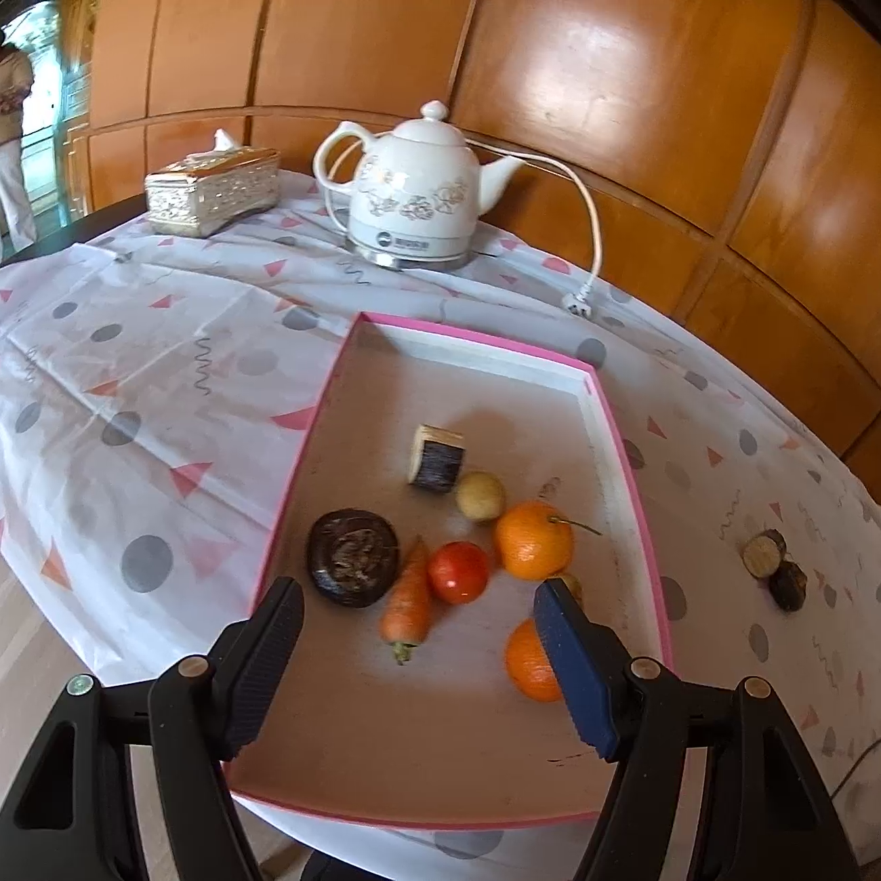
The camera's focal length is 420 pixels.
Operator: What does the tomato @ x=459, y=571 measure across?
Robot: 2.9 centimeters
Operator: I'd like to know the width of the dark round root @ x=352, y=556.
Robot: 4.1 centimeters
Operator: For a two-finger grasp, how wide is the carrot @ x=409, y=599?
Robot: 1.9 centimeters
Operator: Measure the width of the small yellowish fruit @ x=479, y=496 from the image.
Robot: 2.6 centimeters
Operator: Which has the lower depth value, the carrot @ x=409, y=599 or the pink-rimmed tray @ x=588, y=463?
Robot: the carrot
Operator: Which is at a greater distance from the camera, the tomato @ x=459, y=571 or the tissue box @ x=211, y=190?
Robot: the tissue box
